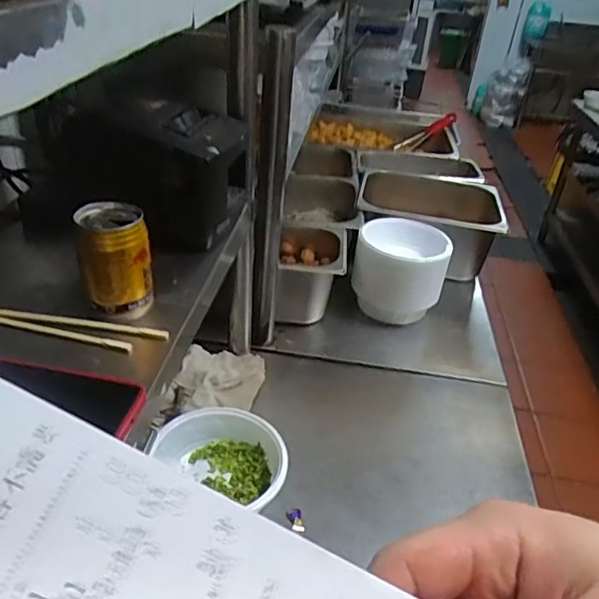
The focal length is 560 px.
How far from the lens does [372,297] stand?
40.24 inches

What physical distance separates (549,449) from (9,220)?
1749 mm

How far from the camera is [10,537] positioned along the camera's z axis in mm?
125

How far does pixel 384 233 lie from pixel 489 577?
0.91 metres

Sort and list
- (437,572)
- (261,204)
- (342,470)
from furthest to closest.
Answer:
(261,204), (342,470), (437,572)

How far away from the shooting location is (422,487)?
2.379ft

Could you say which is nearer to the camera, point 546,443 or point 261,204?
point 261,204

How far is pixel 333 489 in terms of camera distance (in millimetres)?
710

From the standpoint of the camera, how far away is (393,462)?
29.75 inches

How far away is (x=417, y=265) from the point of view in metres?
0.96

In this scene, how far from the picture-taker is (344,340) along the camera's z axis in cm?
101.2

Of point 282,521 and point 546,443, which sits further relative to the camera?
point 546,443

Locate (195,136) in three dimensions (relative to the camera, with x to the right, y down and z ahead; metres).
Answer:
(-0.114, -0.180, 0.615)

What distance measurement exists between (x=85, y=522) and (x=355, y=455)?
0.66 metres

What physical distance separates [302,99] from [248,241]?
47.7cm

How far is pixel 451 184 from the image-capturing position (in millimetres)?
1324

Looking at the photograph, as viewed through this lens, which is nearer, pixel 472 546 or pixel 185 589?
pixel 185 589

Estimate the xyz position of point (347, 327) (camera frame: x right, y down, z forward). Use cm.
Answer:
(8.7, 5.2, 102.5)

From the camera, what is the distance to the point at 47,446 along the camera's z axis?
132 millimetres

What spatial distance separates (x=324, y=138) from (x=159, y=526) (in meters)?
1.58

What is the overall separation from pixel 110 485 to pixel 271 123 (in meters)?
0.73

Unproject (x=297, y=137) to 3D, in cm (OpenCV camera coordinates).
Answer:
(-0.4, -31.2, 107.3)

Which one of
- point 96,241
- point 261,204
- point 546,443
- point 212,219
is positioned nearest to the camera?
point 96,241
